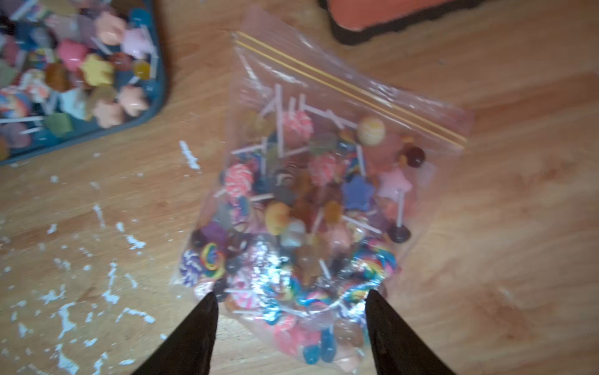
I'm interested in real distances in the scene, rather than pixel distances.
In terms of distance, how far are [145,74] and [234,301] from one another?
19.0 cm

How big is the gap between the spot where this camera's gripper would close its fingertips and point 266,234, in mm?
62

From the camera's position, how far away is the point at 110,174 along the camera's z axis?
7.69 inches

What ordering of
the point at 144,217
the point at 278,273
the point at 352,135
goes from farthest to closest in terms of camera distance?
the point at 144,217 → the point at 352,135 → the point at 278,273

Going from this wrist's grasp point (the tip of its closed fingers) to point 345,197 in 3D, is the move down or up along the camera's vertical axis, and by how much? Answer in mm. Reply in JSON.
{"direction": "up", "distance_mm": 40}

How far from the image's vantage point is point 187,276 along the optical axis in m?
0.17

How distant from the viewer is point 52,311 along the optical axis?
20.2cm

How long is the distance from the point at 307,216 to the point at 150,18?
0.661 ft

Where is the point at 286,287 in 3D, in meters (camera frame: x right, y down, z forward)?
(-0.004, 0.069, 0.148)

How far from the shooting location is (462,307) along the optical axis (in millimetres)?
164

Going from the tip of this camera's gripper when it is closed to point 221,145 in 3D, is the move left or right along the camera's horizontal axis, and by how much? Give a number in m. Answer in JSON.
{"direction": "left", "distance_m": 0.063}

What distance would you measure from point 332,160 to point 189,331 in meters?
0.13

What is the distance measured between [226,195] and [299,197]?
2.36 inches

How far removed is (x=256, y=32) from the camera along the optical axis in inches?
7.09

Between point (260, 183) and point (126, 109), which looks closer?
point (260, 183)

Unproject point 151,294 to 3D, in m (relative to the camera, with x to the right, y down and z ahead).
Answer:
(-0.129, 0.095, 0.192)

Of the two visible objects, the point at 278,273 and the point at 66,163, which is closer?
the point at 278,273

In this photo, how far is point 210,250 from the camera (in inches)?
6.36

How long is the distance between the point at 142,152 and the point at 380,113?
212mm

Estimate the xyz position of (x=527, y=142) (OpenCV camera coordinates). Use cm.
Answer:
(17.8, -2.8, 15.9)

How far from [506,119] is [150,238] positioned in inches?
12.23

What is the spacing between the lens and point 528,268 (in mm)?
159

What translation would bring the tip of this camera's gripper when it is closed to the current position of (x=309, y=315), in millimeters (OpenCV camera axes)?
(12, 42, 61)

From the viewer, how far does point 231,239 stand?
0.517 ft

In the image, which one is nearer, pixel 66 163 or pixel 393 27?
pixel 393 27

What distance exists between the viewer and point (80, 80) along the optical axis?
180 mm

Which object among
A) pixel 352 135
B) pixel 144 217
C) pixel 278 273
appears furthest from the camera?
pixel 144 217
